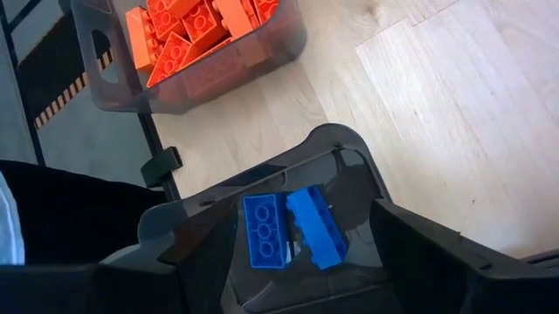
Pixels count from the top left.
If an outpainting tool extended the scene outward past the orange block at <146, 46>, away from the blue block at <323, 239>, which border would grow, left or right? -> left
With y measured upward from the image's bottom edge, is the y of the blue block at <323, 239> greater than the y of the orange block at <146, 46>? -> no
Tapping the blue block at <323, 239> on its left side as the camera sees it: will that move the blue block at <323, 239> away from the orange block at <146, 46>? -> yes
